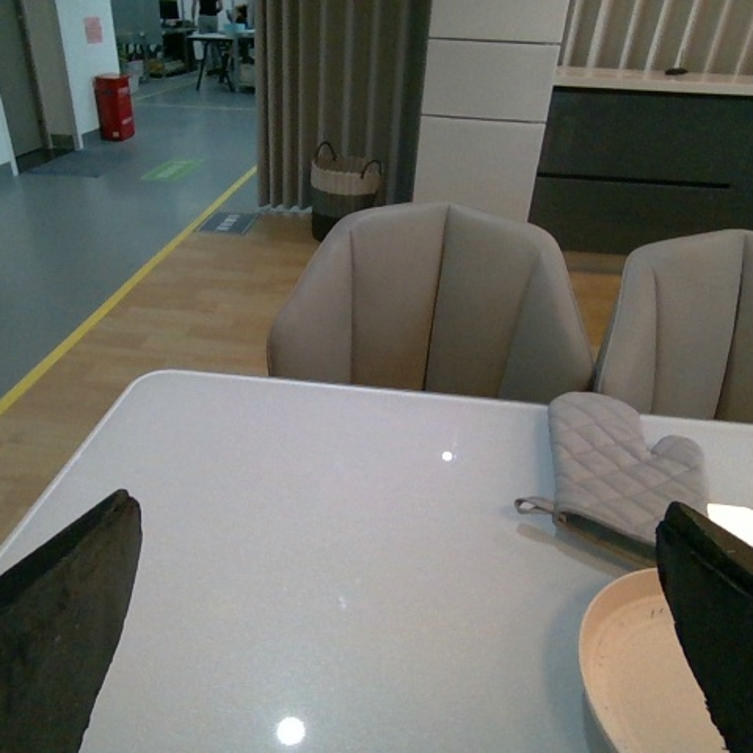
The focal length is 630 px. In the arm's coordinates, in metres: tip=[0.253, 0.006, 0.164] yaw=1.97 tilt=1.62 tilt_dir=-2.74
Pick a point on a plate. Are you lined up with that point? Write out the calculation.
Plate: at (632, 717)
Going straight down, the gripper lands: below the image
Offset right in the image ≈ 0.206 m
Offset up in the image ≈ 0.197 m
Image right, in the arm's axes = (cos(yaw), sin(yaw)) = (cos(1.97), sin(1.97)) = (-0.389, 0.921)
Image up, in the arm's axes = (-sin(yaw), cos(yaw)) = (-0.921, -0.389)
Move = offset right · image right + offset up · image up = 0.206 · (-0.389, 0.921) + 0.197 · (-0.921, -0.389) = (-0.262, 0.113) m
New position = tip + move = (0.253, 0.006) + (-0.262, 0.113) = (-0.009, 0.119) m
Length of the move = √((-0.262)² + 0.113²) = 0.285 m
Lined up (within 0.02 m)? 0.285 ≥ 0.02, so no
